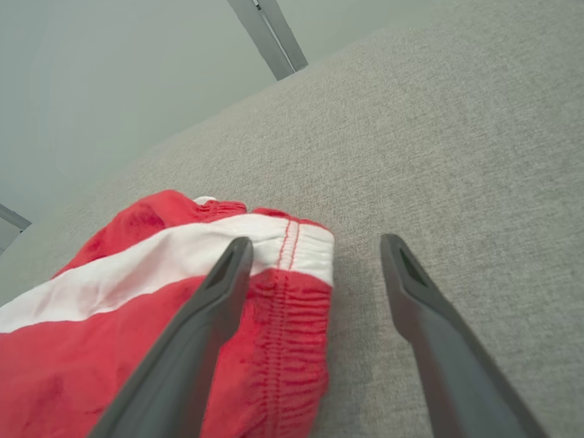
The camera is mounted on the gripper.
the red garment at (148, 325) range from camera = 12 cm
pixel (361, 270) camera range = 14 cm
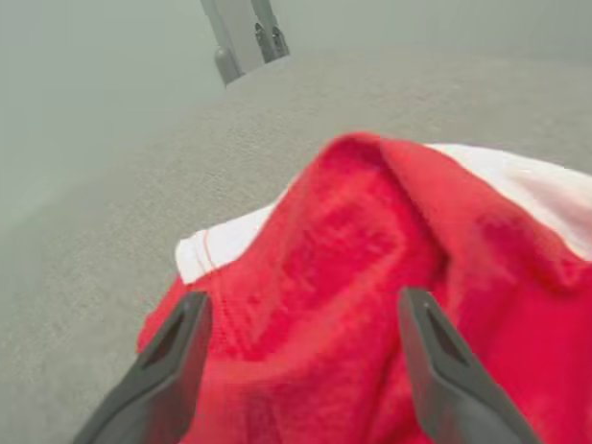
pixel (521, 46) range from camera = 66 cm
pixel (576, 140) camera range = 28 cm
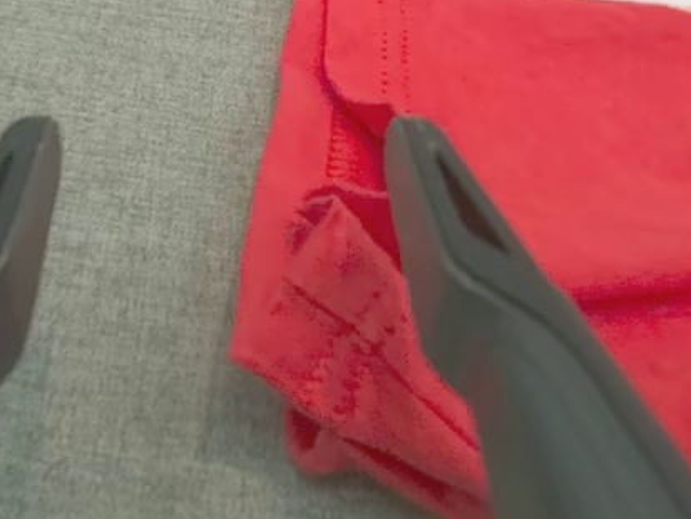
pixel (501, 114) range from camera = 18 cm
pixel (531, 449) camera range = 8 cm
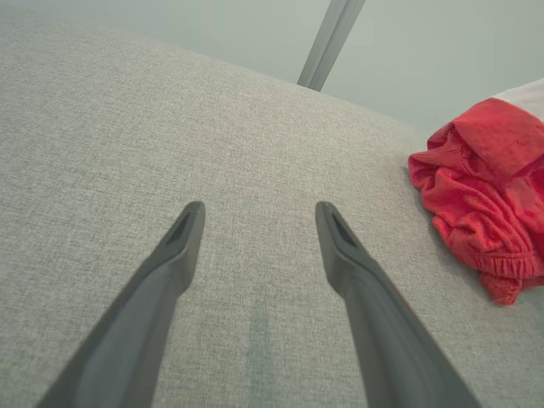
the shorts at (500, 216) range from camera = 20 cm
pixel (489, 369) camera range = 17 cm
